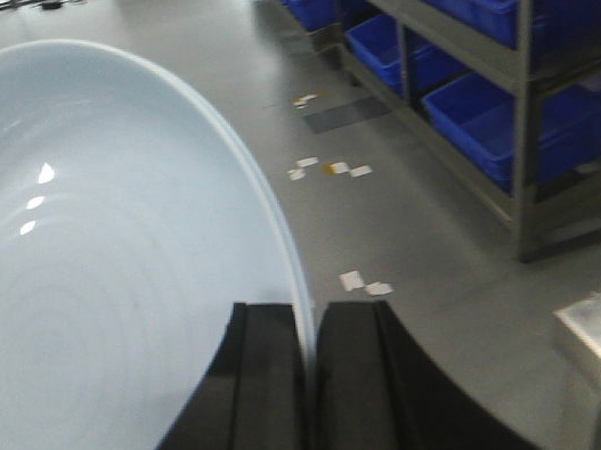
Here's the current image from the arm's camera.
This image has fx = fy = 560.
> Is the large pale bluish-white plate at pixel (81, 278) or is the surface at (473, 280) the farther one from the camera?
The surface at (473, 280).
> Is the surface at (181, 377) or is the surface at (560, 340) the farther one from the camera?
The surface at (560, 340).
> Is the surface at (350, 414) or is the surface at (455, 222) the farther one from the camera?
The surface at (455, 222).
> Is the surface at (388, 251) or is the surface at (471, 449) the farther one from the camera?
The surface at (388, 251).
